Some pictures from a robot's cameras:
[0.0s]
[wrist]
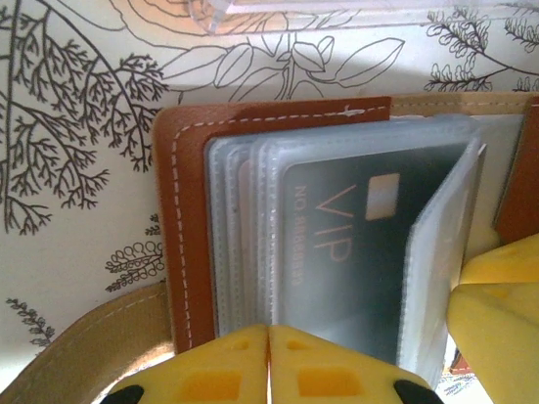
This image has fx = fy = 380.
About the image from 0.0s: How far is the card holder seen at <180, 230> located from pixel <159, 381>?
approximately 3.0 centimeters
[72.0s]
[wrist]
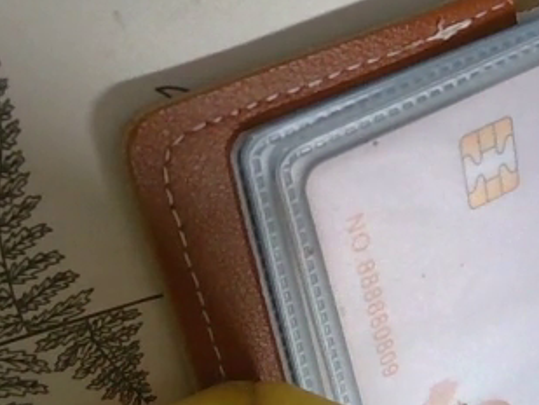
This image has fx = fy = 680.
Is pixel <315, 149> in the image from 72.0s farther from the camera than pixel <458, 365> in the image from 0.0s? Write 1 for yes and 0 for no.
0
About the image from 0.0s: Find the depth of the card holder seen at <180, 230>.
approximately 8.2 centimeters
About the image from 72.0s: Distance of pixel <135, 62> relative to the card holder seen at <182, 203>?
approximately 1.7 centimeters
